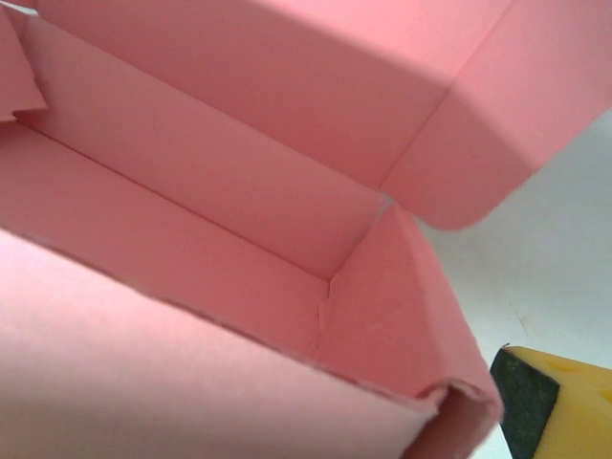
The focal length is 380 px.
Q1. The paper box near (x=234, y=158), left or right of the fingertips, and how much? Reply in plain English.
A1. From here, 2.7 centimeters to the left.

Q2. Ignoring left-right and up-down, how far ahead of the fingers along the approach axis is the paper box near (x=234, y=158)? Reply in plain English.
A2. 6.5 centimeters.

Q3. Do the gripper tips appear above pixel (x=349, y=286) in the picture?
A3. No.

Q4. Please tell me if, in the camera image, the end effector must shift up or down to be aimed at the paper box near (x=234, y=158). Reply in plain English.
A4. Up, in the camera frame.

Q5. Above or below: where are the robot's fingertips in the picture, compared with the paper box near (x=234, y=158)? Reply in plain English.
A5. The robot's fingertips appear below the paper box near (x=234, y=158) in the picture.

